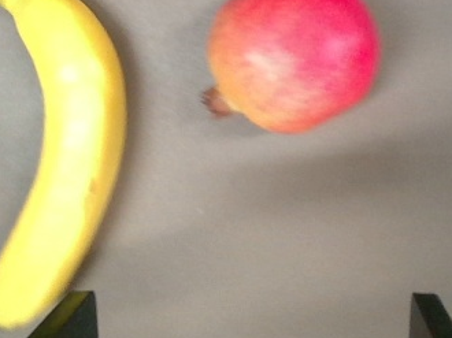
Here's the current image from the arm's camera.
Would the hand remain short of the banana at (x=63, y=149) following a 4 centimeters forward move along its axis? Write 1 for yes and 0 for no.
1
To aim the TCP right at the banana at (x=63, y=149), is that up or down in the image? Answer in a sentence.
Judging by the wrist camera, the tool tip reaches alignment with the banana at (x=63, y=149) by moving up.
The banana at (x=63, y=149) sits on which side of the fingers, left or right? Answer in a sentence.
Relative to the end effector, the banana at (x=63, y=149) falls on the left.
